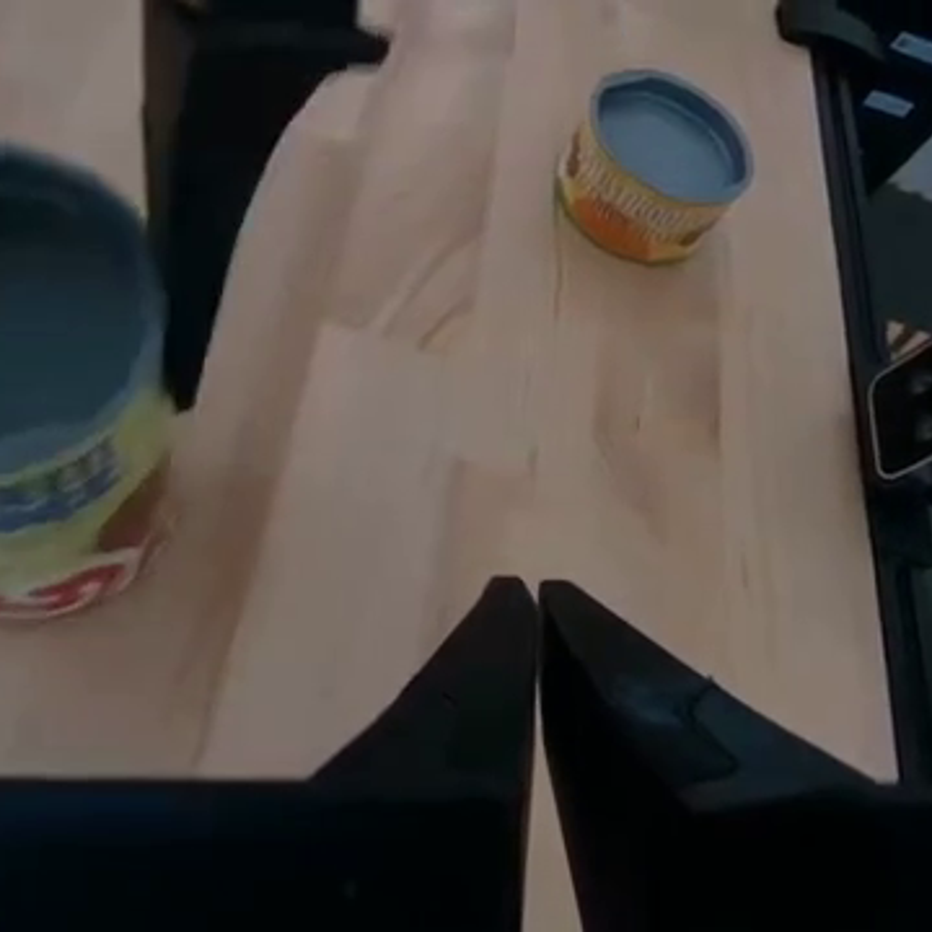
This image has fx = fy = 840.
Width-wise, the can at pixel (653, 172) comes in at 0.058 metres.
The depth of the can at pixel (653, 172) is 0.296 metres.
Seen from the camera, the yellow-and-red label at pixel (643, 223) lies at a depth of 0.299 metres.
